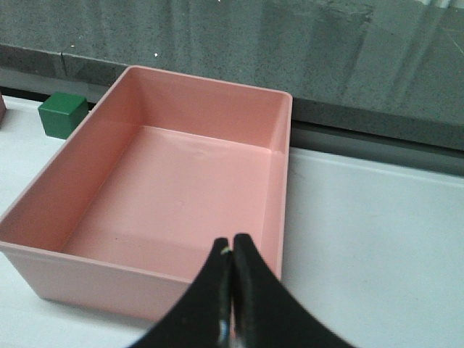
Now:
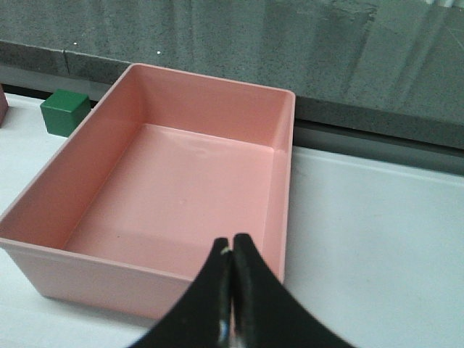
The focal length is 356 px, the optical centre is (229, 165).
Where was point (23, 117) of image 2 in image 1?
[21, 120]
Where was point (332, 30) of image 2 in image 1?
[329, 32]
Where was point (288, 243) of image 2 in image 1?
[286, 244]
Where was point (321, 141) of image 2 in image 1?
[318, 142]
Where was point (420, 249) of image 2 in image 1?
[417, 249]
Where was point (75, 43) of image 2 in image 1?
[72, 46]
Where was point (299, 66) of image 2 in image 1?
[296, 67]
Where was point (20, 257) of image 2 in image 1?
[18, 260]
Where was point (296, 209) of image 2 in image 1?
[293, 210]
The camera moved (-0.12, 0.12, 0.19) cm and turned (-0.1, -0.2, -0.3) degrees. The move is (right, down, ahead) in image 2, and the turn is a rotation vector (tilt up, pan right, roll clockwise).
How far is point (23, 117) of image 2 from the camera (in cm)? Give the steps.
In image 1: (21, 120)
Lens distortion: small
Corrected for the turn = (21, 120) rotated by (0.1, 0.2, 0.3) degrees = (23, 118)
Disparity in y = 118 - 117 = 1 px, too small to triangulate
Depth by eye ~ 54.9 cm
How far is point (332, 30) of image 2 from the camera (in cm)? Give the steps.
In image 1: (329, 32)
Lens distortion: small
Corrected for the turn = (329, 32) rotated by (0.1, 0.2, 0.3) degrees = (331, 32)
Disparity in y = 32 - 30 = 2 px, too small to triangulate
Depth by eye ~ 73.1 cm
